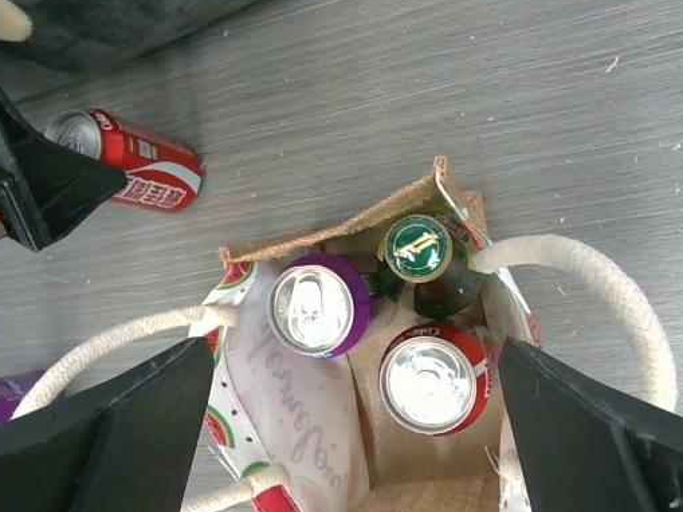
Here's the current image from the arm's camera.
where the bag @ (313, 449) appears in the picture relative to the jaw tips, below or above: below
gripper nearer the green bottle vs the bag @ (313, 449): the green bottle
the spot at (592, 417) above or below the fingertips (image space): below
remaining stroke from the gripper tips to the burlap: 2 centimeters
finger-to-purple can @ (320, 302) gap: 16 centimeters
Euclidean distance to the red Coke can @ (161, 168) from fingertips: 32 centimeters
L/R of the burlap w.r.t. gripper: right
